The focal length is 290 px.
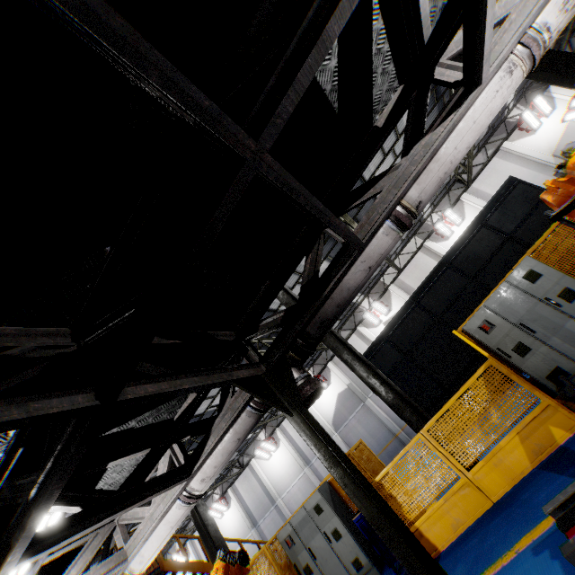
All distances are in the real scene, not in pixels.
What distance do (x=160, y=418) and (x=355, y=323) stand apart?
20.6 meters

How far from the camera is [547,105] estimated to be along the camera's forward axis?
18438 mm

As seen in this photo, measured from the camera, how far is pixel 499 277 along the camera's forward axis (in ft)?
35.6

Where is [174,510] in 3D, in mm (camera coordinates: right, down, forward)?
(-1731, 3428, 4414)

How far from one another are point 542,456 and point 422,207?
191 inches

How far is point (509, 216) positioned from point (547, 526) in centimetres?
1070

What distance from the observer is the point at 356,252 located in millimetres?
3299

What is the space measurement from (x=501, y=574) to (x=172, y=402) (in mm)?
4787

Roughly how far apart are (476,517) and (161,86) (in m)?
7.41

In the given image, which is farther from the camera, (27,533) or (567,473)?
(567,473)

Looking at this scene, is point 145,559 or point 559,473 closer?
point 559,473

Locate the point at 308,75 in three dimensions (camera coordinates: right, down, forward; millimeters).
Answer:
(113, -1136, 1543)

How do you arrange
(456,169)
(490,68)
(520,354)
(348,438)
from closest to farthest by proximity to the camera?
(490,68)
(520,354)
(456,169)
(348,438)

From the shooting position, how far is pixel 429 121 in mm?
13922

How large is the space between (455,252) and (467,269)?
0.78 metres

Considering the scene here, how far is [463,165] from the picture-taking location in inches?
738

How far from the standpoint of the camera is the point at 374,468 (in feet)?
24.4

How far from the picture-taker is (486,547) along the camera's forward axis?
4.27m

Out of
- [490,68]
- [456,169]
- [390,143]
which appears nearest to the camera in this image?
[490,68]

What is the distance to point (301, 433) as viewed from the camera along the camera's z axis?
3.22 m

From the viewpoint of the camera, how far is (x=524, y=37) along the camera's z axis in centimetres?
285

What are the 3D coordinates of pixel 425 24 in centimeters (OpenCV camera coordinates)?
(130, -248, 271)

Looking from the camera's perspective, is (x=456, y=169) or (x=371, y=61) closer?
(x=371, y=61)
